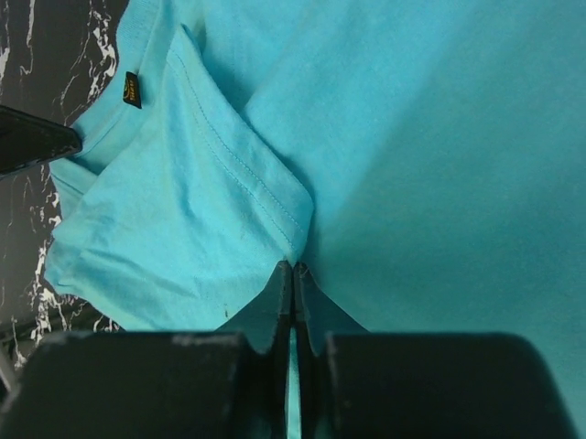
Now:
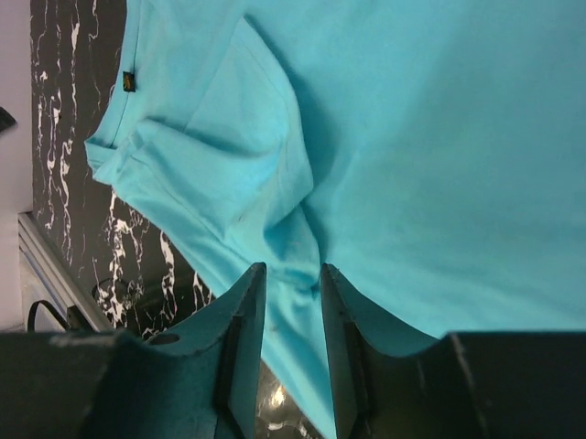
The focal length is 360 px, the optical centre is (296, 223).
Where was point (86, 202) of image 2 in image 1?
[8, 254]
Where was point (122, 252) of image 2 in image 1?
[47, 325]
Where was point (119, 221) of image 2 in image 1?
[46, 291]
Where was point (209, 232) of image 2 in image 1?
hidden
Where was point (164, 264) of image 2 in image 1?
hidden
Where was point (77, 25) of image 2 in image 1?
[6, 49]
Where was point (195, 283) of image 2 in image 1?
hidden
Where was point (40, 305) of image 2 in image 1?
out of view
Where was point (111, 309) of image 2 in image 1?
hidden
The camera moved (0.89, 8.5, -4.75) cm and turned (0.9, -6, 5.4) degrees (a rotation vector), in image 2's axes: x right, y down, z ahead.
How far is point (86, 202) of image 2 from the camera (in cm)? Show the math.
In image 1: (8, 254)
Lens distortion: small
With the camera's turn undone = (8, 254) rotated by (-0.9, 6, -5.4) degrees = (69, 281)
Parallax in y = 281 - 202 = 79 px
Pixels from centre = 281 - 223 = 58 px
Depth = (focal length * move down - pixels from centre * move ahead) / parallax = (360 * 8.5 - 58 * (-4.75)) / 79 = (3060 - (-275.5)) / 79 = 3335.5 / 79 = 42.2 cm
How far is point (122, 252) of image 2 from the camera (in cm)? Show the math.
In image 1: (47, 325)
Lens distortion: small
With the camera's turn undone = (47, 325) rotated by (-0.9, 6, -5.4) degrees = (108, 345)
Parallax in y = 345 - 252 = 93 px
Pixels from centre = 345 - 223 = 122 px
Depth = (focal length * move down - pixels from centre * move ahead) / parallax = (360 * 8.5 - 122 * (-4.75)) / 93 = (3060 - (-579.5)) / 93 = 3639.5 / 93 = 39.1 cm
